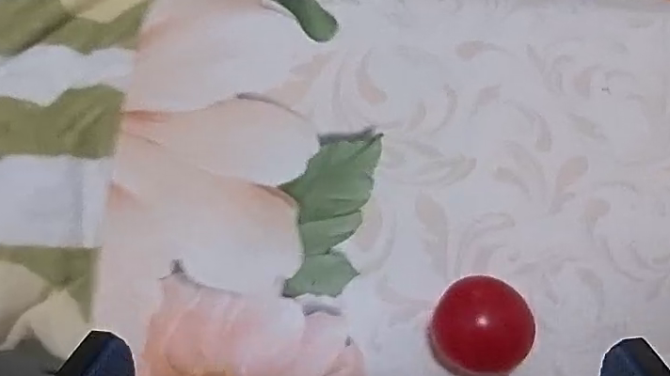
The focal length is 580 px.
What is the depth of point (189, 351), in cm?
18.0
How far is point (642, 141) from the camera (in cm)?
22.9
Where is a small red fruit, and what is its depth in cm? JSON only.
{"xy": [480, 321], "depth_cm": 16.7}
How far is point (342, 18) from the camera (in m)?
0.249
